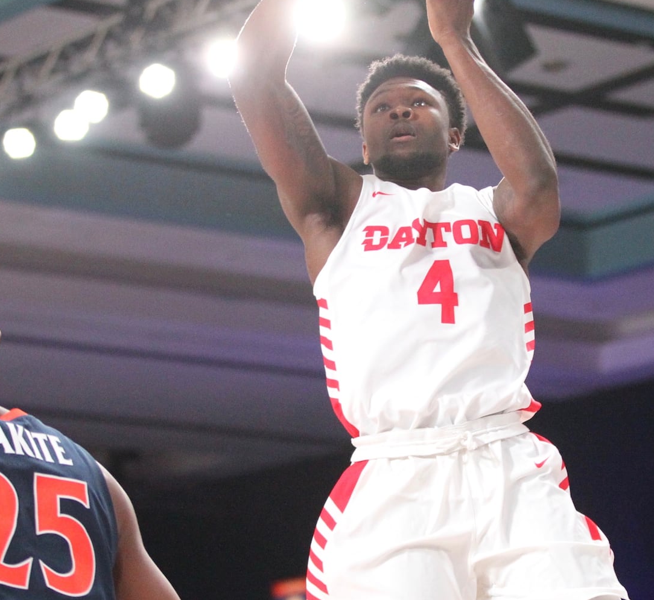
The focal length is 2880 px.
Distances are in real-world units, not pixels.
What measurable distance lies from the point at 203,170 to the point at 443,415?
50.3 feet

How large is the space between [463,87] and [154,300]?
694 inches

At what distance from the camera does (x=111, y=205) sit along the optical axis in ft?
68.5

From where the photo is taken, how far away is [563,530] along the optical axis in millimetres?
5986

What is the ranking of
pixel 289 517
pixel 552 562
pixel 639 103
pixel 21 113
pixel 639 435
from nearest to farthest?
pixel 552 562
pixel 21 113
pixel 639 103
pixel 639 435
pixel 289 517

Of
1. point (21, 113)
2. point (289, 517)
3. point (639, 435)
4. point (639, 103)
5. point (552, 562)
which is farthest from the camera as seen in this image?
point (289, 517)

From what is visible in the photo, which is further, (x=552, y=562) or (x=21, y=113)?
(x=21, y=113)

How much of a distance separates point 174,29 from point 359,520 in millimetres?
8399

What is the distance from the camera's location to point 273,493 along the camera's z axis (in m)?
33.6

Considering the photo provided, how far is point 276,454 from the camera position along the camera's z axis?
33.0 metres

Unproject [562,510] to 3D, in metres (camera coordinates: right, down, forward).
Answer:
(0.49, 0.44, 6.04)

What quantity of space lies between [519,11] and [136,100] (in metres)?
2.53

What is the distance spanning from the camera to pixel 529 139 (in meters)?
6.41

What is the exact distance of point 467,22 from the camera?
21.2ft

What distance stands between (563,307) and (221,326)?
122 inches

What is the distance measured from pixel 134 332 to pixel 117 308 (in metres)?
0.94

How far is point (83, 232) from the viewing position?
21657 mm

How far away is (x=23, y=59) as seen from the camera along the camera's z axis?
15.6 meters

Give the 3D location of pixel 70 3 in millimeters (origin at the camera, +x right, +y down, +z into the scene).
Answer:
(-1446, -1669, 16267)

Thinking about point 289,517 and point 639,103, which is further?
point 289,517

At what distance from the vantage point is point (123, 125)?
19.5m

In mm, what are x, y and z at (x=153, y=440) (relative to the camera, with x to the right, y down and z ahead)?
(-1933, 1566, 32036)

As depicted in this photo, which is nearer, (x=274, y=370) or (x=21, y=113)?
(x=21, y=113)
